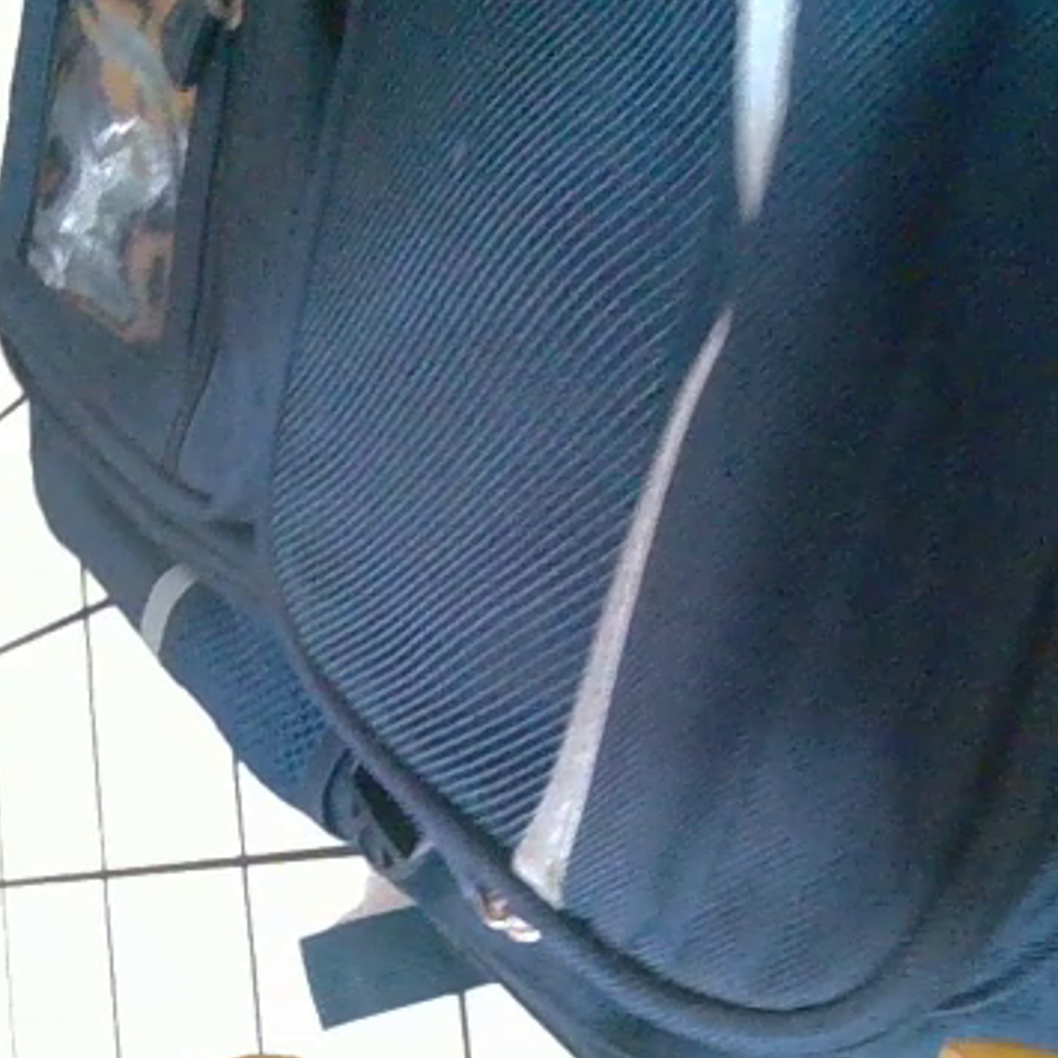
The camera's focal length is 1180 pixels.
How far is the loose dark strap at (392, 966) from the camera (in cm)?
30.7
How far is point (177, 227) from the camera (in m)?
0.264
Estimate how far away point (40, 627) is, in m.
0.480
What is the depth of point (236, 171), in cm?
23.8
